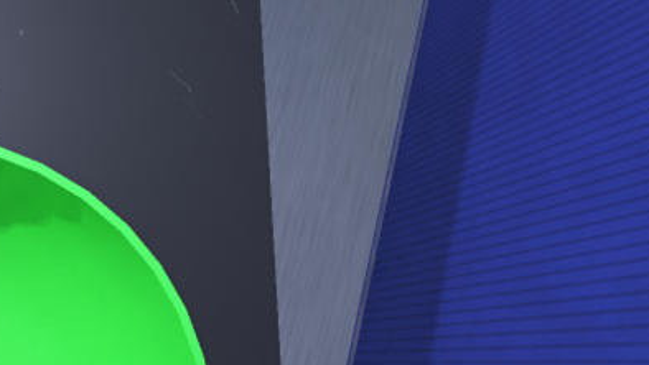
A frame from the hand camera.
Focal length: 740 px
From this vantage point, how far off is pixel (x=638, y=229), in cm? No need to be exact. 68 centimeters
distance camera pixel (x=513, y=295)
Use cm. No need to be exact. 80 centimeters
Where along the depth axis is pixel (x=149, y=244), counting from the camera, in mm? 307 millimeters
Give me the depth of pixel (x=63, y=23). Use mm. 312 millimeters
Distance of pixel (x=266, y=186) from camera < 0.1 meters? no
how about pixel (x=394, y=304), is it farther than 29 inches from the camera yes
